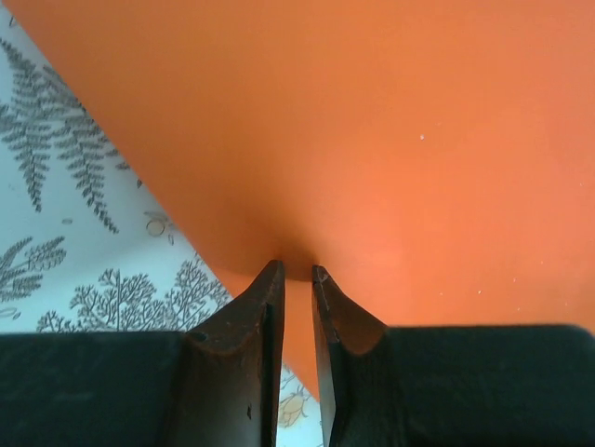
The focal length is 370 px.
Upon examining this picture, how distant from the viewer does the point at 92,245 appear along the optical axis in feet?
0.485

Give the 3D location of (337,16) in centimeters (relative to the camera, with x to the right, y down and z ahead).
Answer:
(1.8, -8.5, 14.9)

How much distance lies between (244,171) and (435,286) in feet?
0.400

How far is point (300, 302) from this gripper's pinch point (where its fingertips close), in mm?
44

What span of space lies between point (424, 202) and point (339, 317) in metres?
0.116

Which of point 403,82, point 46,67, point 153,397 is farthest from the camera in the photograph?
point 403,82

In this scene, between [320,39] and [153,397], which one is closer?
[153,397]

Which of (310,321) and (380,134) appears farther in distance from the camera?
(310,321)

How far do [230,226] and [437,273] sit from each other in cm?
11.5

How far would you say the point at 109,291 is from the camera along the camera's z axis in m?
0.152

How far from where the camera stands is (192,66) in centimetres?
14.8

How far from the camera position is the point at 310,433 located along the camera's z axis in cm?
21.1

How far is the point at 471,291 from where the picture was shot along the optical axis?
0.207 metres

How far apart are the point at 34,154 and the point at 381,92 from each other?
14.4 cm

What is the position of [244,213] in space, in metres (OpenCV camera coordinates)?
(-0.023, -0.005, 0.170)

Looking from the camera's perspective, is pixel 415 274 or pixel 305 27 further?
pixel 415 274

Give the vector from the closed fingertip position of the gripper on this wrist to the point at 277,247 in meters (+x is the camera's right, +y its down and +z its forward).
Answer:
(-0.009, -0.008, 0.027)

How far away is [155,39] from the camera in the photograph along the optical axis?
142 mm

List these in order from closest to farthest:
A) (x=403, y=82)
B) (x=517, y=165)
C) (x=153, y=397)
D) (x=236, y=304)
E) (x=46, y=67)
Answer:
1. (x=153, y=397)
2. (x=236, y=304)
3. (x=46, y=67)
4. (x=403, y=82)
5. (x=517, y=165)

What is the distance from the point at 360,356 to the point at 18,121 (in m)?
0.152

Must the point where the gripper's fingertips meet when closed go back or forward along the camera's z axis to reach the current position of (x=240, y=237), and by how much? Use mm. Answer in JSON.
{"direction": "forward", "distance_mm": 24}

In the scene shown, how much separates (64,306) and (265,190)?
0.313ft

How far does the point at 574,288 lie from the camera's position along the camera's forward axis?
22.0 centimetres

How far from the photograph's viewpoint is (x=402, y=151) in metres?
0.174

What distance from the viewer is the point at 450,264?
19.8 cm

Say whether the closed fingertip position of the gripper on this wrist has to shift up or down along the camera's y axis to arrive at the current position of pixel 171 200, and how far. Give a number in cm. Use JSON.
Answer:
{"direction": "up", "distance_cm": 2.9}

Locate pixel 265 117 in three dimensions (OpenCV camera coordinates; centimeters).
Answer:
(-1.2, -4.6, 15.9)
